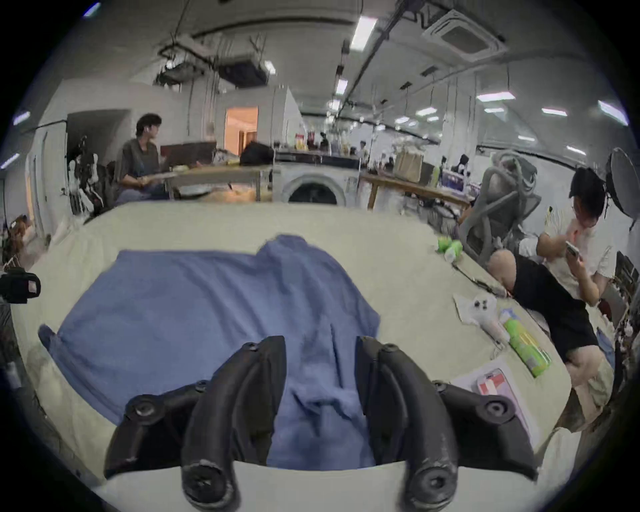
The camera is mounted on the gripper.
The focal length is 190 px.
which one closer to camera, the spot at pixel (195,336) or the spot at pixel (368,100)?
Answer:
the spot at pixel (195,336)
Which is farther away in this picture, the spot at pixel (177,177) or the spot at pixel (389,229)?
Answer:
the spot at pixel (177,177)
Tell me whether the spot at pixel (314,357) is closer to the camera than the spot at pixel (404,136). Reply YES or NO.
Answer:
YES
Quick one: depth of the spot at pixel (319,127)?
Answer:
roughly 632.3 cm
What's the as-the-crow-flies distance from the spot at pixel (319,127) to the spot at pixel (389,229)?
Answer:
roughly 745.7 cm
